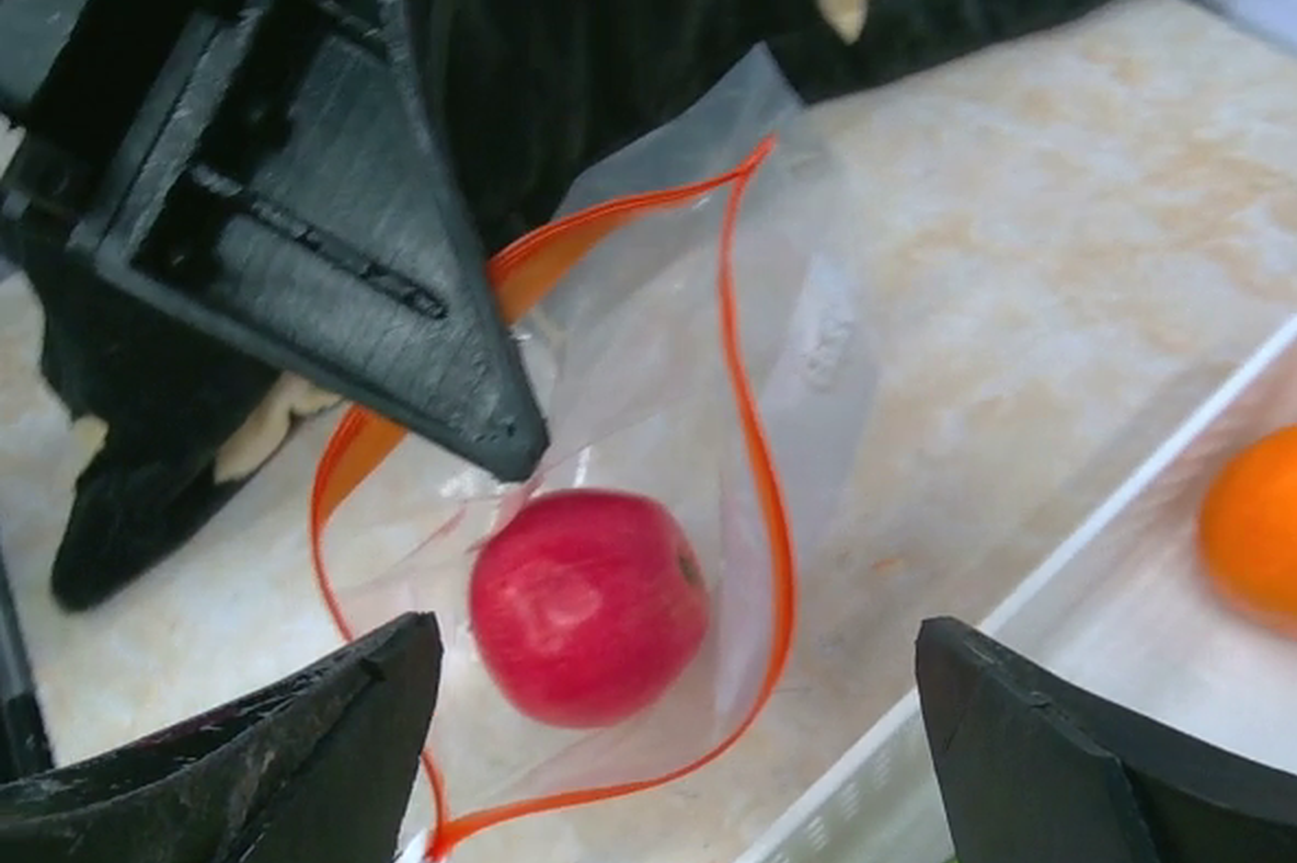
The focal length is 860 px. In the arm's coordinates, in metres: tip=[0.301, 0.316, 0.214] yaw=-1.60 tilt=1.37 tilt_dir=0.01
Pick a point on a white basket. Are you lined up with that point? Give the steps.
White basket: at (1118, 616)
Spot straight below the gripper: (763, 816)
Gap right in the picture ≈ 0.142 m
Gap up in the picture ≈ 0.070 m
Picture right, in the arm's axes = (cos(yaw), sin(yaw)) = (cos(-1.60), sin(-1.60)) = (-0.029, -1.000)
Picture up, in the arm's axes = (-sin(yaw), cos(yaw)) = (1.000, -0.029)
Move = gap right * picture right + gap up * picture up = 0.142 * (-0.029, -1.000) + 0.070 * (1.000, -0.029) = (0.066, -0.144) m
New position = tip + move = (0.301, 0.316) + (0.066, -0.144) = (0.367, 0.172) m
Length of the move = sqrt(0.066^2 + (-0.144)^2) = 0.158 m
Lined up (within 0.02 m)? 0.158 >= 0.02, so no
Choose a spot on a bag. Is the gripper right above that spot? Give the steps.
Bag: at (717, 386)
Spot straight below the gripper: (763, 816)
Gap right in the picture ≈ -0.015 m
Gap up in the picture ≈ 0.196 m
Picture right, in the arm's axes = (cos(yaw), sin(yaw)) = (cos(-1.60), sin(-1.60)) = (-0.029, -1.000)
Picture up, in the arm's axes = (-sin(yaw), cos(yaw)) = (1.000, -0.029)
Move = gap right * picture right + gap up * picture up = -0.015 * (-0.029, -1.000) + 0.196 * (1.000, -0.029) = (0.196, 0.009) m
New position = tip + move = (0.301, 0.316) + (0.196, 0.009) = (0.497, 0.325) m
Length of the move = sqrt(0.196^2 + 0.009^2) = 0.196 m
Lined up (within 0.02 m)? 0.196 >= 0.02, so no
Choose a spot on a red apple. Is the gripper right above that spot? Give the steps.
Red apple: at (586, 592)
Spot straight below the gripper: (763, 816)
Gap right in the picture ≈ -0.044 m
Gap up in the picture ≈ 0.049 m
Picture right, in the arm's axes = (cos(yaw), sin(yaw)) = (cos(-1.60), sin(-1.60)) = (-0.029, -1.000)
Picture up, in the arm's axes = (-sin(yaw), cos(yaw)) = (1.000, -0.029)
Move = gap right * picture right + gap up * picture up = -0.044 * (-0.029, -1.000) + 0.049 * (1.000, -0.029) = (0.050, 0.043) m
New position = tip + move = (0.301, 0.316) + (0.050, 0.043) = (0.351, 0.359) m
Length of the move = sqrt(0.050^2 + 0.043^2) = 0.066 m
Lined up (within 0.02 m)? 0.066 >= 0.02, so no
